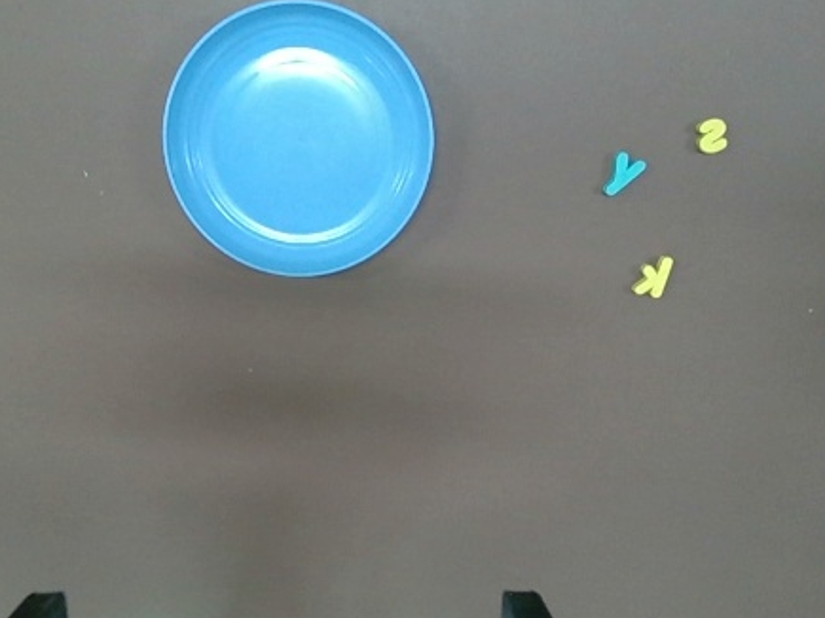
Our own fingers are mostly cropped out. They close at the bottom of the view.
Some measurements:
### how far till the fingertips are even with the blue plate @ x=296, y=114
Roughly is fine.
Roughly 40cm

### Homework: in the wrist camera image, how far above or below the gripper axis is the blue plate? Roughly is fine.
Up by 19cm

